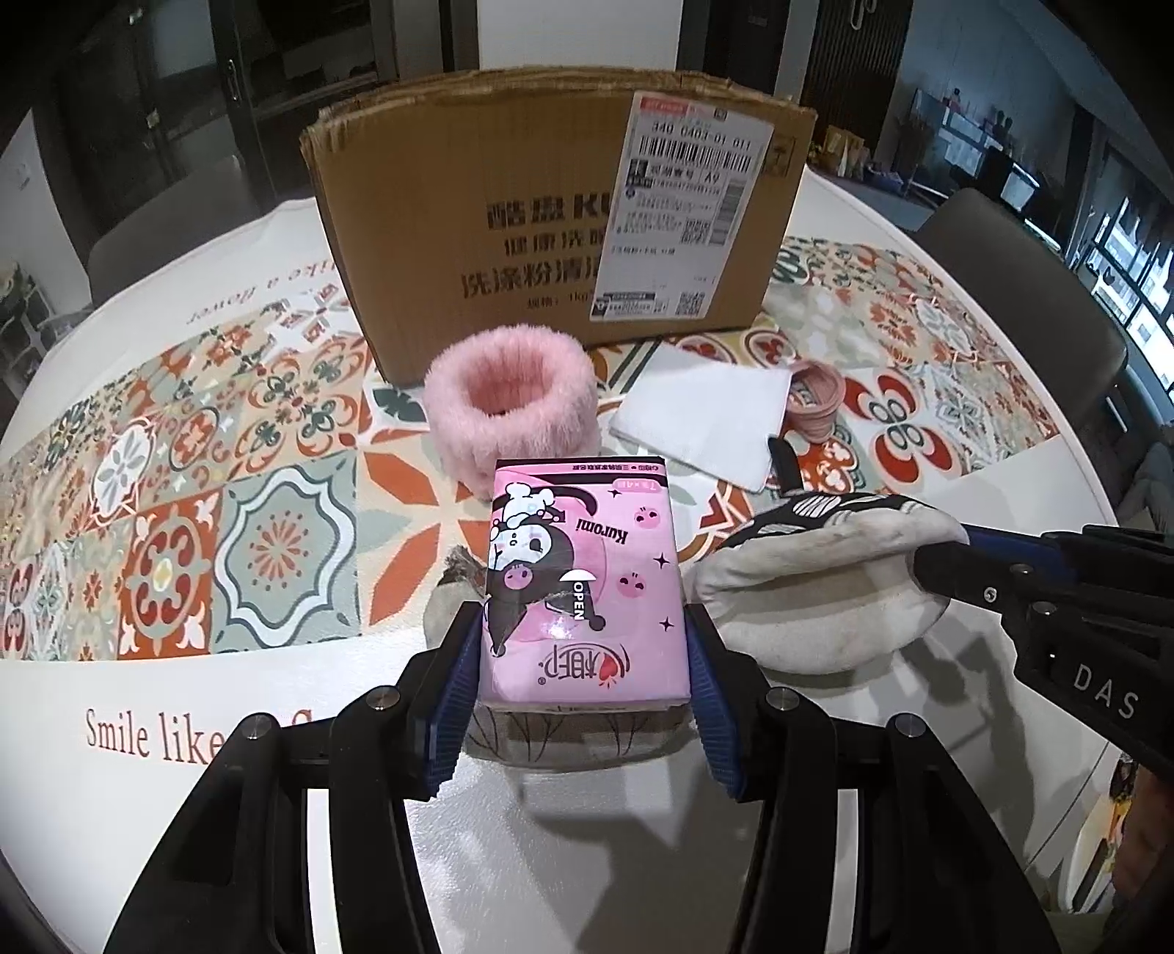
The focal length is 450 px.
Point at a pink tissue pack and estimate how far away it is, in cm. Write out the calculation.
Pixel: (585, 617)
Edge pixels: (487, 584), (680, 582)
Size in the image = √((680 − 487)² + (584 − 582)²) = 193 px
Actual size ≈ 4.8 cm
Depth = focal length × actual size ÷ size in the image = 450 × 4.8 ÷ 193 = 11.2 cm
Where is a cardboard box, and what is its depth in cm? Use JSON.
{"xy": [462, 190], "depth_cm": 14.5}
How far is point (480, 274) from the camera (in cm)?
18.3
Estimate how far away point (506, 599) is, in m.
0.107
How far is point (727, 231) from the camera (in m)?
0.194
